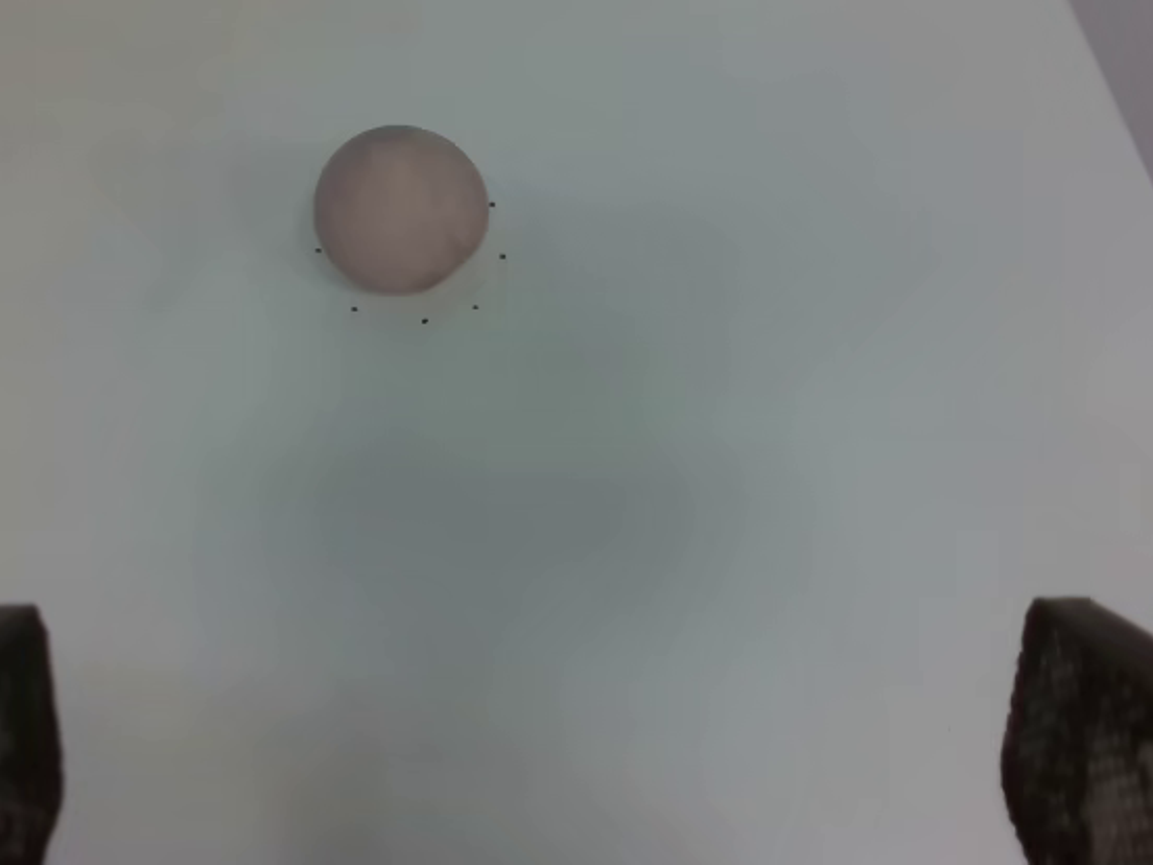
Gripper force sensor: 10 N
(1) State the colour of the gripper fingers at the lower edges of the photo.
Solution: The gripper fingers are dark, close to black.
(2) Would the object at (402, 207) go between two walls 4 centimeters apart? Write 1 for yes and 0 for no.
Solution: 0
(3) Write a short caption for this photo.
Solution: Round object on a pale surface
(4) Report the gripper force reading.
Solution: 10 N
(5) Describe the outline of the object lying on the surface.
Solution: Its outline is roughly circular.
